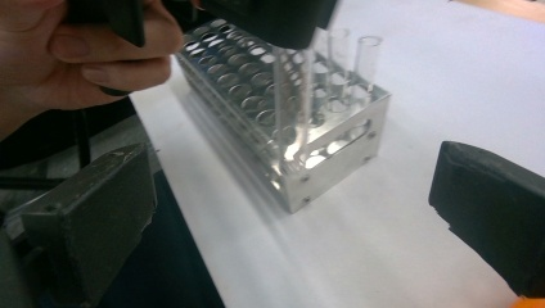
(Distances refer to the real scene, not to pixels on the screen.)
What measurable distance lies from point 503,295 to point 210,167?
9.88 inches

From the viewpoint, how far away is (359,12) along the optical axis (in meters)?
0.46

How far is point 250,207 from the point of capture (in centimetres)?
25.0

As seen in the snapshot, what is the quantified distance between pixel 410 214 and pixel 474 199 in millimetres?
166

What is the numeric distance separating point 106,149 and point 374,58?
1374 mm

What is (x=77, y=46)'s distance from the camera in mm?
126

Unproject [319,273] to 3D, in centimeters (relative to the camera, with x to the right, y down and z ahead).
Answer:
(3.5, 8.7, 20.3)

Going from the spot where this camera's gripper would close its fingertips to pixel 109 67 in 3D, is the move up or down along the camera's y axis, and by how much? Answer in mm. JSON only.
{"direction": "up", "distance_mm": 53}

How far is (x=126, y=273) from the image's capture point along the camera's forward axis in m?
0.27

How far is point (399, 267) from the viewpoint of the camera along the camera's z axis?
0.649 feet

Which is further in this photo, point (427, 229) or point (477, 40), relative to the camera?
point (477, 40)

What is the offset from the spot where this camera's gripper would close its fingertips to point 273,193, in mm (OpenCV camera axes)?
(-7, 27, 142)

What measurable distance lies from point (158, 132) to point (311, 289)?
0.25 meters

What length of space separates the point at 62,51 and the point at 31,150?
1.45 metres

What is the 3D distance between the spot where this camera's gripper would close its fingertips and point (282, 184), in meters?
0.10

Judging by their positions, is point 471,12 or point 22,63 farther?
point 471,12

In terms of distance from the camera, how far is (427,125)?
27.9 centimetres

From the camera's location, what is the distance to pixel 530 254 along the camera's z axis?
0.198ft

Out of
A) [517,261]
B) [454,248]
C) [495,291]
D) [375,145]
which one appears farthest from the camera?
[375,145]

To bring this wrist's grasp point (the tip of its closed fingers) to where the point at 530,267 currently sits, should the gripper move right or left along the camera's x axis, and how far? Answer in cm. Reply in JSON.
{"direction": "right", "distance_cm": 4.7}

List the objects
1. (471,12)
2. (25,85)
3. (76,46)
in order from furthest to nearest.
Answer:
(471,12) > (25,85) > (76,46)

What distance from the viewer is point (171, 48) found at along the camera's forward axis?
0.477 ft

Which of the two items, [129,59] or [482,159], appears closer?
[482,159]

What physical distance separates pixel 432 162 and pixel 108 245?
0.26m

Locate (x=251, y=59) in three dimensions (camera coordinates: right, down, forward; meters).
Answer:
(-0.020, -0.093, 0.271)

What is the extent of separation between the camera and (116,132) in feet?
4.41

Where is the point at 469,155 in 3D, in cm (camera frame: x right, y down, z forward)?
(5.2, 0.0, 7.2)
